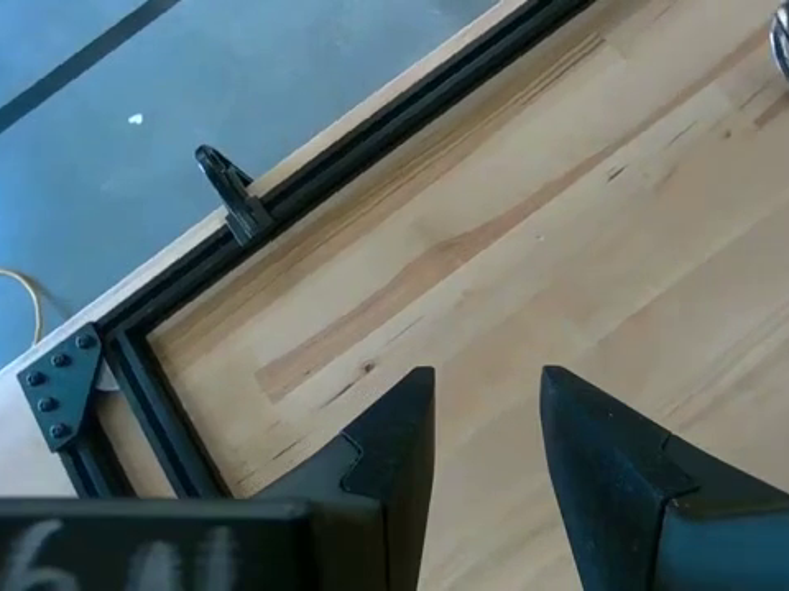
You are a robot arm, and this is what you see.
Does the black frame rail at column 59, row 376 lie within pixel columns width / 2 to width? Format: JSON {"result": "no"}
Of two statements, 'the black frame rail at column 59, row 376 is left of the centre' and 'the black frame rail at column 59, row 376 is right of the centre', which is true, the second or the first? Format: JSON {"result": "the first"}
